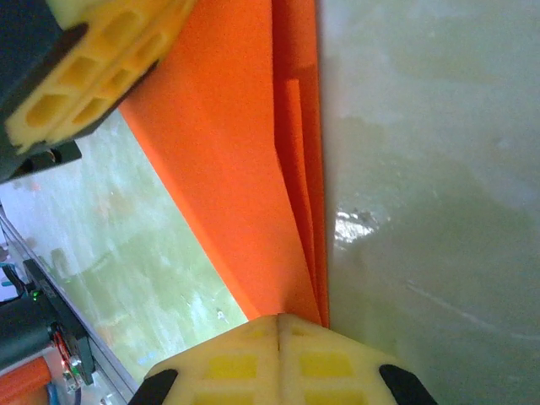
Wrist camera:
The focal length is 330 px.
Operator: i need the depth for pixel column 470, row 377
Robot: 6.1 cm
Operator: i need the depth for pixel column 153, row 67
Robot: 9.5 cm
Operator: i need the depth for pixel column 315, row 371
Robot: 6.4 cm
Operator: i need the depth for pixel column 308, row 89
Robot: 6.7 cm
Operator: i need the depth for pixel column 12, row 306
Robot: 34.6 cm
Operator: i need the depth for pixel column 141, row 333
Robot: 19.2 cm
